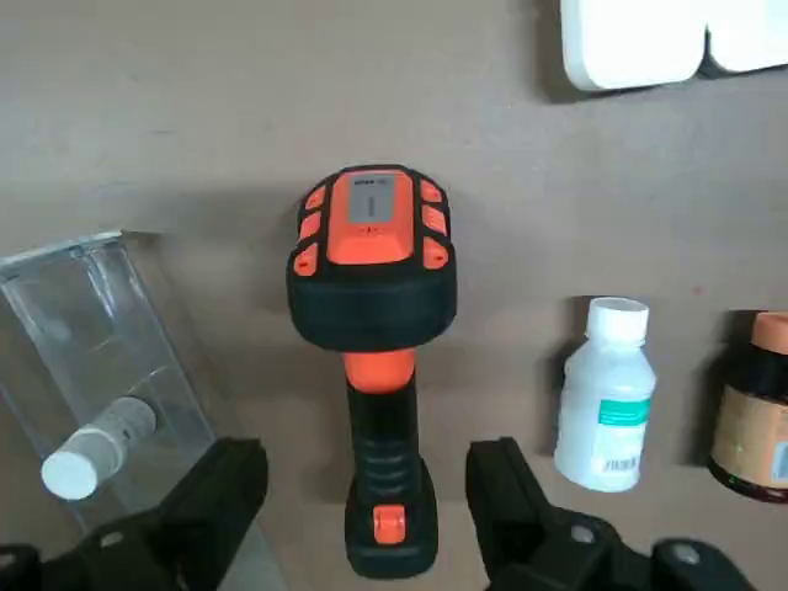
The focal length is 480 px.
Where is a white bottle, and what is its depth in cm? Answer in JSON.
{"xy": [605, 395], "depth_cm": 24.3}
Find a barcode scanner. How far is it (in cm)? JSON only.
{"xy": [374, 307], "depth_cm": 16.6}
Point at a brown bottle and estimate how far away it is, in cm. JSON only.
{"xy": [752, 426], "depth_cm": 25.4}
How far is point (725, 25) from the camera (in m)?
0.220
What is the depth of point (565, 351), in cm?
27.8
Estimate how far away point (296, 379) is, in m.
0.282
